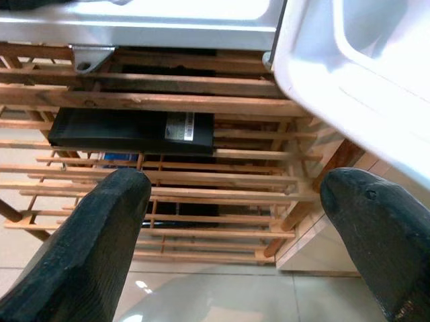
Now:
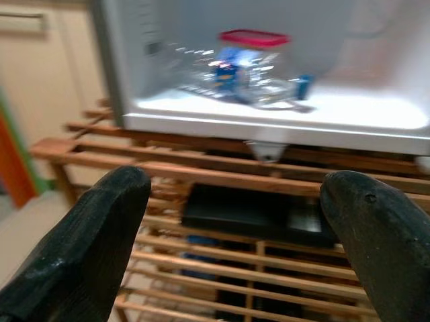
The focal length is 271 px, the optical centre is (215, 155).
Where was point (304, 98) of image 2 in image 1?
out of view
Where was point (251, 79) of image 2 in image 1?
out of view
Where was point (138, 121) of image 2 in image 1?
out of view
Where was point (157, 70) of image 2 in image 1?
out of view
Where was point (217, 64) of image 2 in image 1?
out of view
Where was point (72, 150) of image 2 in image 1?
out of view
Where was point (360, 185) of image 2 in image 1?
on the gripper
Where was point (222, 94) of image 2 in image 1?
out of view
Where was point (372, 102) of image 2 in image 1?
out of view
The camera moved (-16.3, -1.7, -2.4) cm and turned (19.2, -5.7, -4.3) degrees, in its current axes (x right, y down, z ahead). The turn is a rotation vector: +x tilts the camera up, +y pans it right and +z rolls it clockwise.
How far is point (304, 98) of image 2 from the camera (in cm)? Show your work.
Same point in image 1: out of view, so can't triangulate
Depth by eye ≈ 31.0 cm
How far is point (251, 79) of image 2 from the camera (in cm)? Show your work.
Same point in image 1: out of view, so can't triangulate
Depth by eye ≈ 31.6 cm
